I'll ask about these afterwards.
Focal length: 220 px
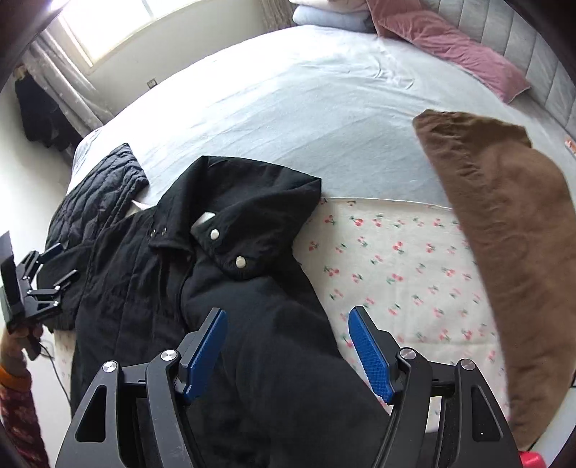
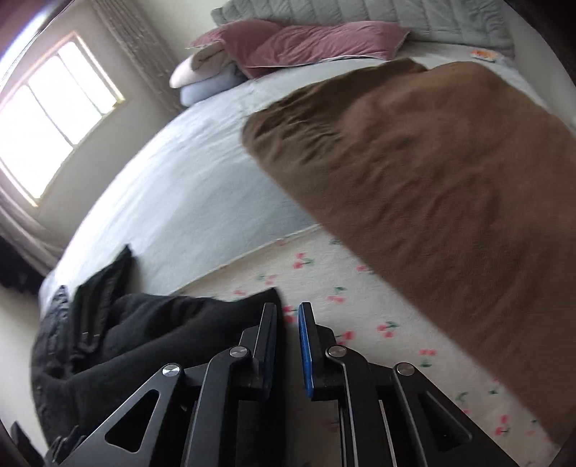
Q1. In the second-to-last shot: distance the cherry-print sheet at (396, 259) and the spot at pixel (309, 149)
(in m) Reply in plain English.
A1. Measured in 3D, the distance from the cherry-print sheet at (396, 259) to the spot at pixel (309, 149) is 0.230 metres.

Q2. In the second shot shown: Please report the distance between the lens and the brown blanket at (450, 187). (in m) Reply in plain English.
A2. Along the camera's viewing axis, the brown blanket at (450, 187) is 0.108 metres out.

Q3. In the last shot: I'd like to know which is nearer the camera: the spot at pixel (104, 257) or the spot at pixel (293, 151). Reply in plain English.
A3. Between the spot at pixel (104, 257) and the spot at pixel (293, 151), the one more in the foreground is the spot at pixel (293, 151).

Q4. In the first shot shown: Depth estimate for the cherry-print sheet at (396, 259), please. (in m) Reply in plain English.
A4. The cherry-print sheet at (396, 259) is at a depth of 0.259 metres.

